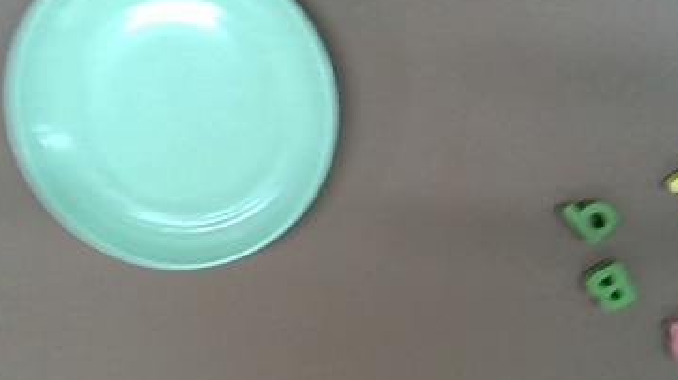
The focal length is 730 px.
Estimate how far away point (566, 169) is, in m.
0.46
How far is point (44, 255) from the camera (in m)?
0.50
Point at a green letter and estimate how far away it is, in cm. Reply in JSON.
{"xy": [609, 285], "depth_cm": 47.9}
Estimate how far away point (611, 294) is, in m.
0.49
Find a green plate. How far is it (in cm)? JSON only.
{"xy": [173, 88], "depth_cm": 45.6}
